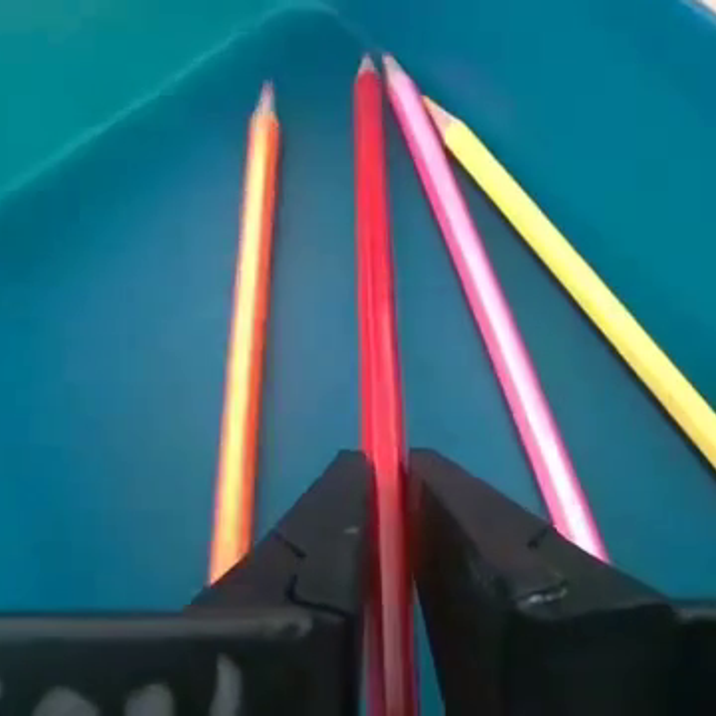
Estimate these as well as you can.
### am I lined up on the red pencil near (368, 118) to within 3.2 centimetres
Nope

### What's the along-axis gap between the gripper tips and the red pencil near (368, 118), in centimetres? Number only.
8.3

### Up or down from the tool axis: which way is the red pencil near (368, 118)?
up

